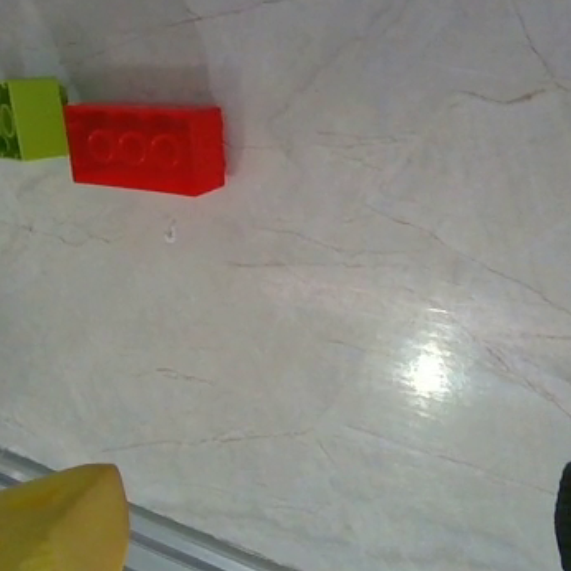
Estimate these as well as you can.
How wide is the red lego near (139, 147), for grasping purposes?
Something like 32 mm.

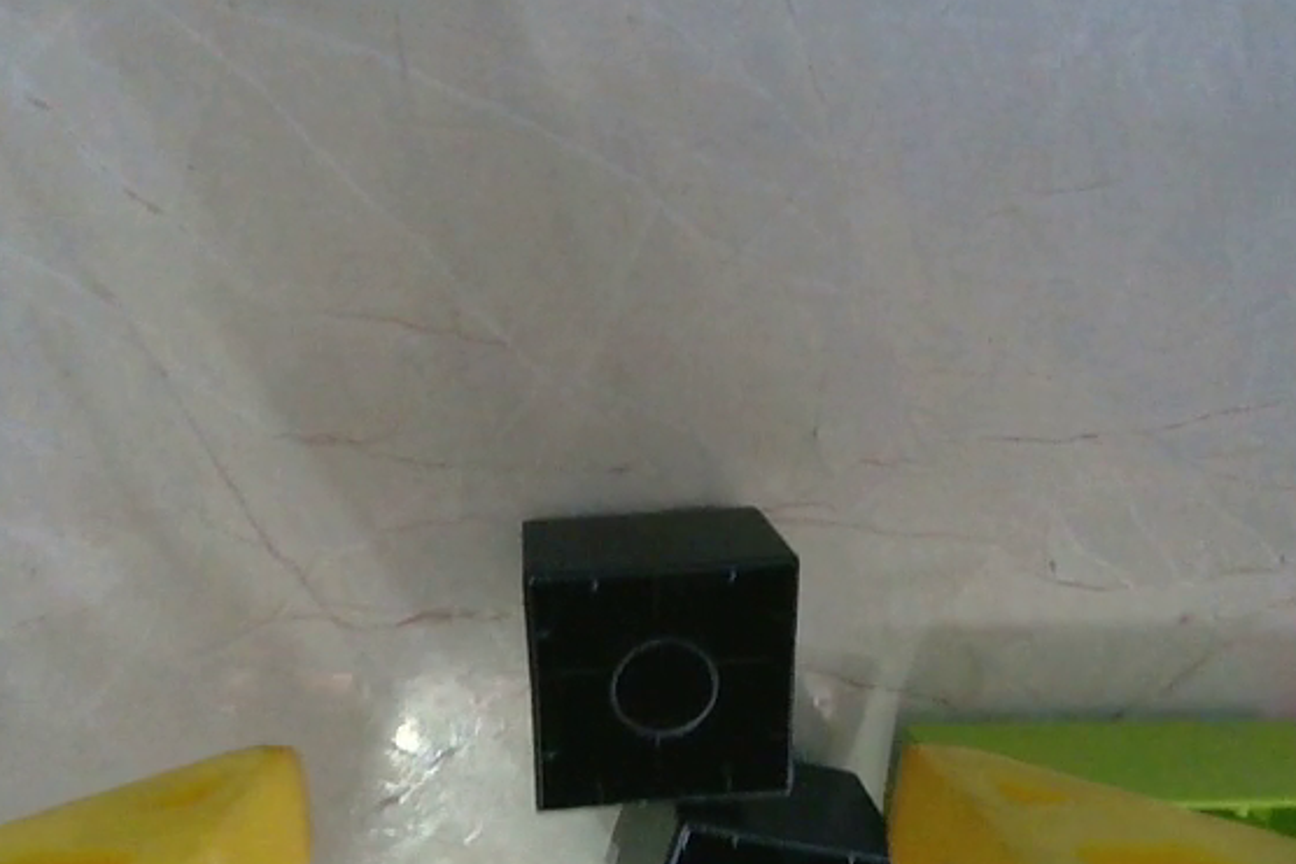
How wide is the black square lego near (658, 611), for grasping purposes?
Something like 31 mm.

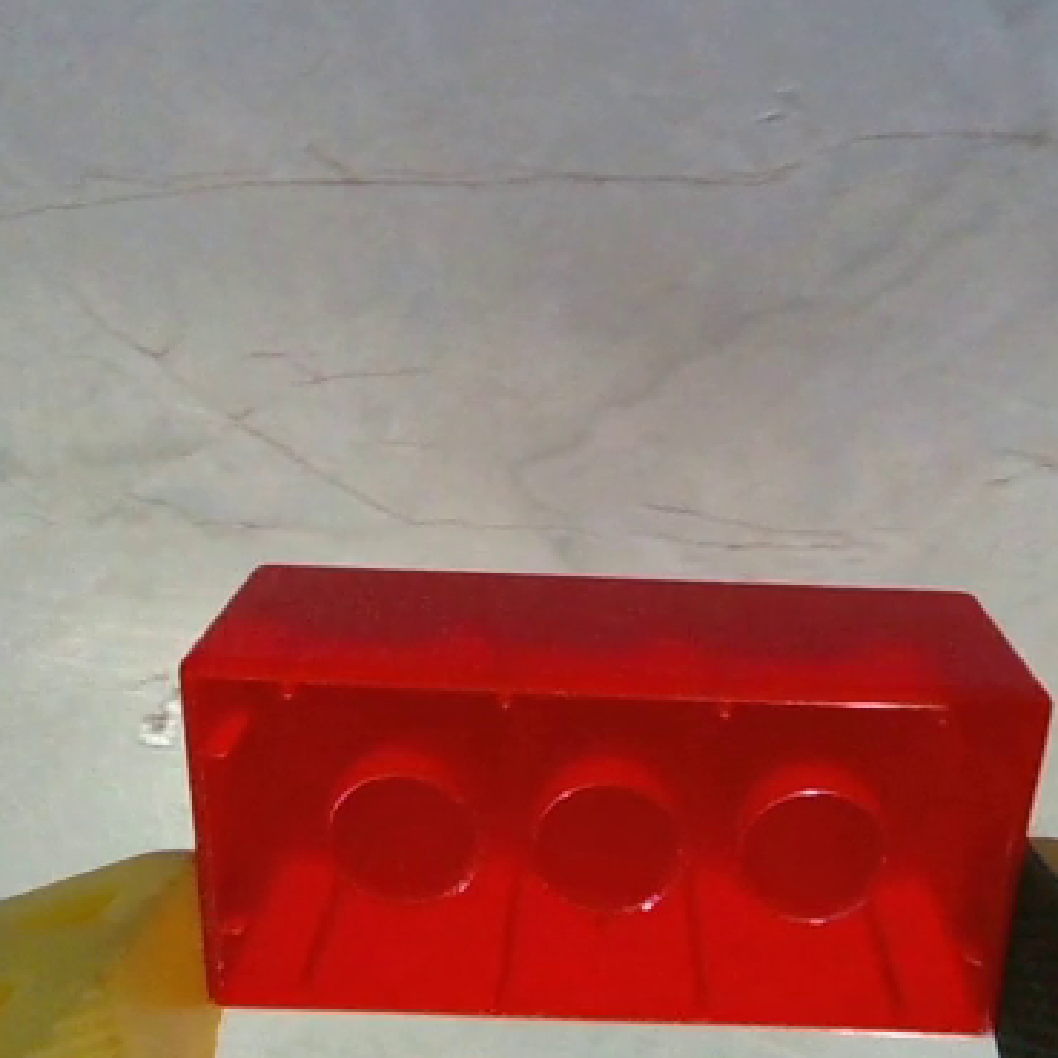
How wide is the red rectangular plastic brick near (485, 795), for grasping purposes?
Something like 35 mm.

